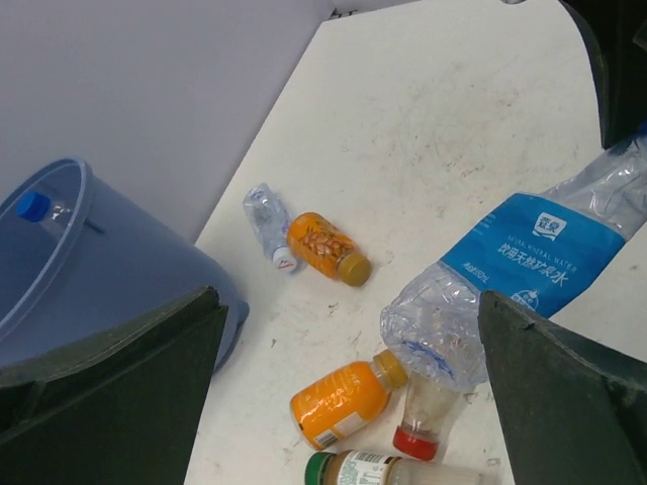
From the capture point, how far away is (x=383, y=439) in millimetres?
438

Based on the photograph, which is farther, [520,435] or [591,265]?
[591,265]

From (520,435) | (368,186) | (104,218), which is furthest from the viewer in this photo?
(368,186)

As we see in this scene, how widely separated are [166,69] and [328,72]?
28.2cm

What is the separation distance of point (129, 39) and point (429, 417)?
66.3 cm

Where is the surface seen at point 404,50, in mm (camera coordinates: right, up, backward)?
(138, 324, -727)

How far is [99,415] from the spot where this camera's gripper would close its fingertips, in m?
0.083

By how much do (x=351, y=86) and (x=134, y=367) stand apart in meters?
0.737

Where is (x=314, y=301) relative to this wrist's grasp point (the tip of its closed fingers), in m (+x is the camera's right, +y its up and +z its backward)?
(-0.018, -0.059, -0.428)

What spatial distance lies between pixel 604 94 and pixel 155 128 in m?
0.664

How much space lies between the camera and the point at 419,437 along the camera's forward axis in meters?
0.384

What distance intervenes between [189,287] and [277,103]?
462mm

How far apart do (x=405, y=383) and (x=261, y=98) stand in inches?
24.88

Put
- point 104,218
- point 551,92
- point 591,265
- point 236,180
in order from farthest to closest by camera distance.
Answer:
1. point 236,180
2. point 551,92
3. point 104,218
4. point 591,265

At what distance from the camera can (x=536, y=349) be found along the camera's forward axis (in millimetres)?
93

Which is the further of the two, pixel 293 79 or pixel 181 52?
pixel 293 79

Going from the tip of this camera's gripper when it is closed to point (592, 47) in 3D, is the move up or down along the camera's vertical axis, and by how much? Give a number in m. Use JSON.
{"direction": "up", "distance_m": 0.110}

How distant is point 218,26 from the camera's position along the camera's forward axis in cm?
77.4

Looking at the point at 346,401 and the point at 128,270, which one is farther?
the point at 128,270

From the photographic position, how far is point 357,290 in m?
0.547

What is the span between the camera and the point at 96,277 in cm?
44.8

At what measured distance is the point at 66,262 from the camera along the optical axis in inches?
16.65

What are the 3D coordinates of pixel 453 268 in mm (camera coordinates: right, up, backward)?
(72, -14, -236)

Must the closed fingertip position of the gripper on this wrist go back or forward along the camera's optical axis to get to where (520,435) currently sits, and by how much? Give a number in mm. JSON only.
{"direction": "back", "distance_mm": 44}

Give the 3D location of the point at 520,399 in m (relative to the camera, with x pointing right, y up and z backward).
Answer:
(0.049, -0.039, -0.104)

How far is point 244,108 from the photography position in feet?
2.746

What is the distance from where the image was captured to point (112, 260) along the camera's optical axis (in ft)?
1.517
